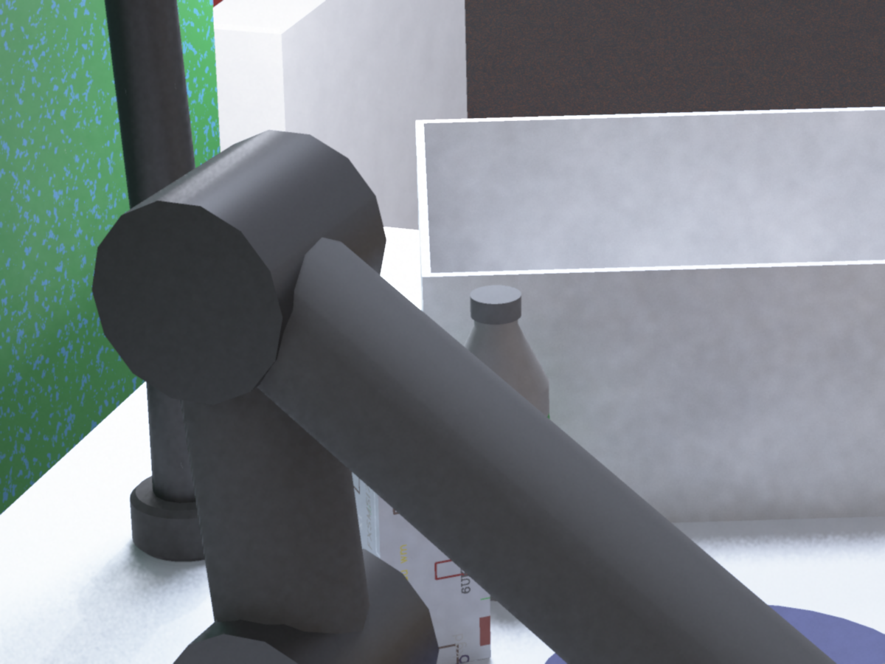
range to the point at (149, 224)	4.9ft
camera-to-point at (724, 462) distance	6.6ft
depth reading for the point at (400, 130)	11.6ft
